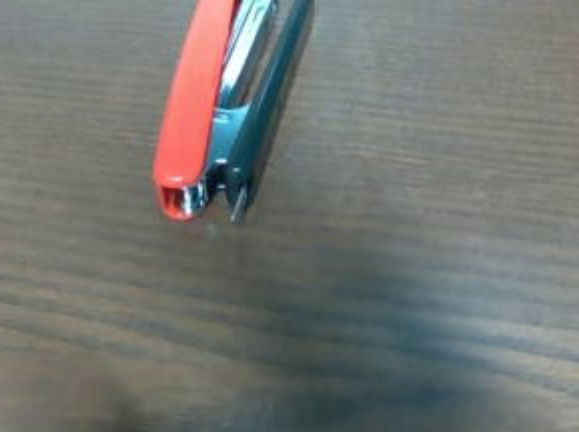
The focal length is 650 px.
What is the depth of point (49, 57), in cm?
24.7
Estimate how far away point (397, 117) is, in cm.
22.5
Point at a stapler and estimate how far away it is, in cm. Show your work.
Location: (217, 125)
Edge pixels: (174, 79), (280, 112)
Apparent size = sqrt((280 - 174)**2 + (112 - 79)**2) = 111 px
Real size ~ 3.7 cm
Distance = focal length * real size / apparent size = 650 * 3.7 / 111 = 21.7 cm
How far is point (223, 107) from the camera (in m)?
0.208
